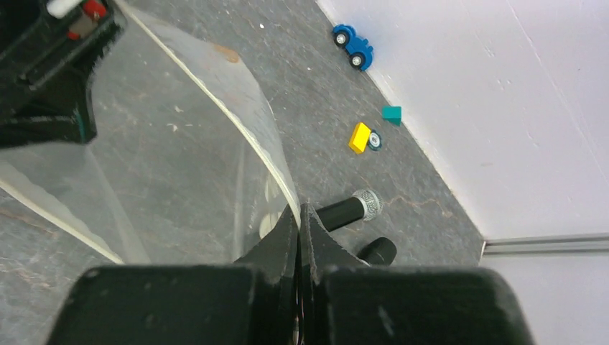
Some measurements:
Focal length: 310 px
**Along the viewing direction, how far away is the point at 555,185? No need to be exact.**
It's roughly 56 centimeters from the lens.

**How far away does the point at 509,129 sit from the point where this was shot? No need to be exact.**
Estimated at 54 centimeters.

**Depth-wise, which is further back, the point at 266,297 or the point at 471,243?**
The point at 471,243 is deeper.

